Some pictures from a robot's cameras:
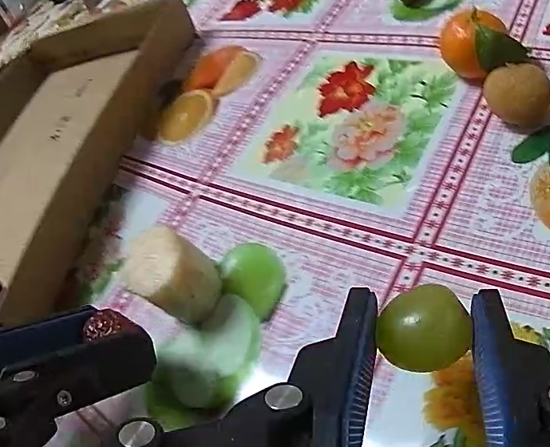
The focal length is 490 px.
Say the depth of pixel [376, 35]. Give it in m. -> About 0.265 m.
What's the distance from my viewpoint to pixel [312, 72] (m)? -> About 0.269 m.
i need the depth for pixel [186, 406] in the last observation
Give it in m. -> About 0.182 m.
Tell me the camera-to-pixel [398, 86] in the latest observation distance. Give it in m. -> About 0.232 m.
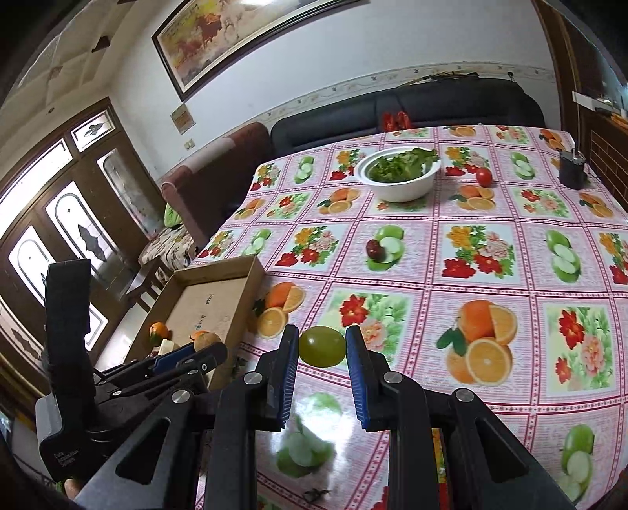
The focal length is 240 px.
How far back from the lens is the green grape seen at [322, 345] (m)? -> About 0.112 m.
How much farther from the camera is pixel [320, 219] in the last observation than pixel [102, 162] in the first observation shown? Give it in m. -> 0.143 m.
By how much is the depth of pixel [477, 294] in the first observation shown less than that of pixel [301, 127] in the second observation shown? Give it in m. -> 1.339 m.
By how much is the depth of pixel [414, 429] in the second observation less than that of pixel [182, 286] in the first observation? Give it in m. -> 0.135 m.
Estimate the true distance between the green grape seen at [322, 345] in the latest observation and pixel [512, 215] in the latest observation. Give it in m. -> About 0.326 m.
